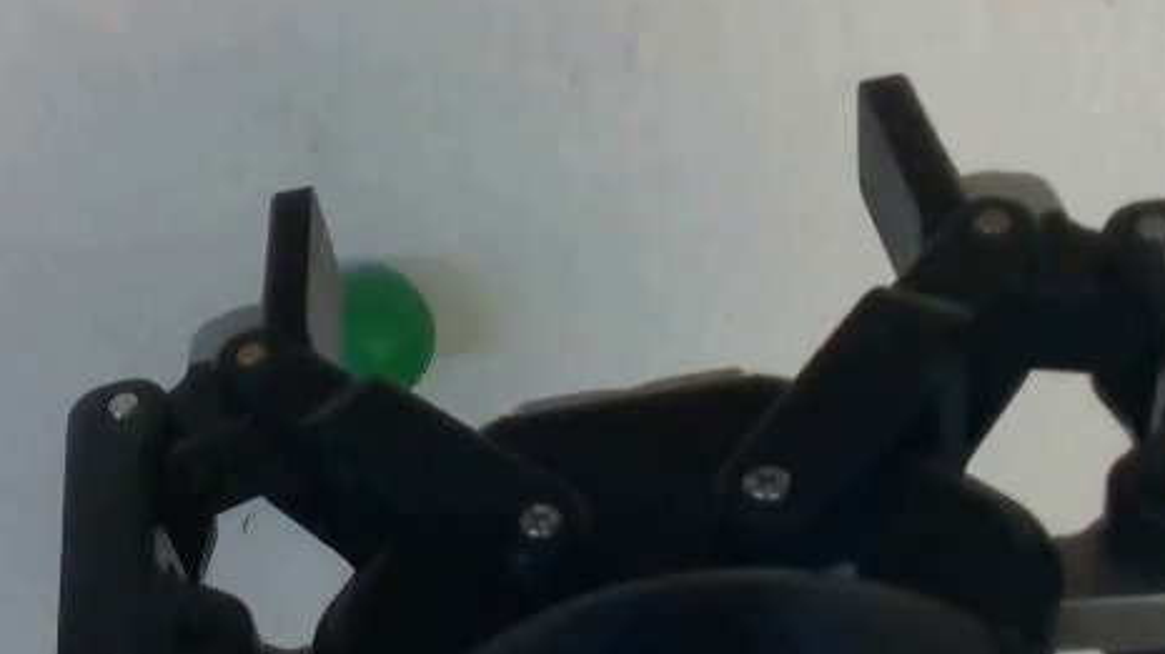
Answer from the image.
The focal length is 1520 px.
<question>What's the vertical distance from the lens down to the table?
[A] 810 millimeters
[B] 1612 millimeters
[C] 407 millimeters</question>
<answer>[C]</answer>
